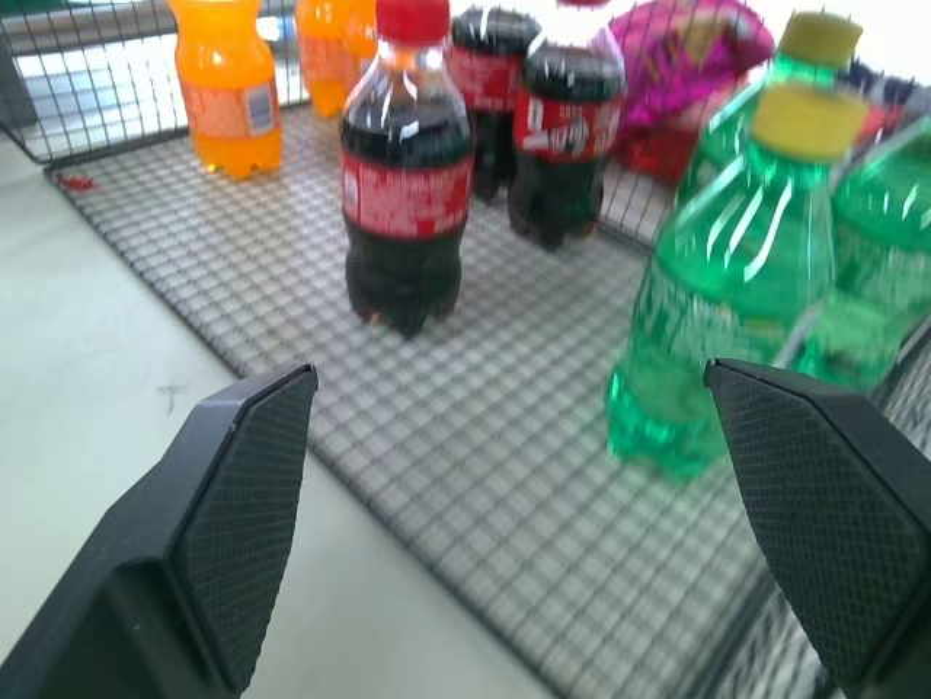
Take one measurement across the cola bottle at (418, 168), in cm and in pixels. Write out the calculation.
Physical size ≈ 6.2 cm
Edges: (341, 168), (472, 168)
Size in the image = 472 - 341 = 131 px
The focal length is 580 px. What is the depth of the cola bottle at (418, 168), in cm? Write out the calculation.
Distance = focal length × physical size / size in the image = 580 × 6.2 / 131 = 27.5 cm
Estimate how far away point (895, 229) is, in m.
0.231
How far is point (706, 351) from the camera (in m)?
0.203
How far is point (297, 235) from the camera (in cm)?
38.2
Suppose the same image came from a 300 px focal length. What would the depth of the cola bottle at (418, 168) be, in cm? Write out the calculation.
Distance = focal length × physical size / size in the image = 300 × 6.2 / 131 = 14.2 cm
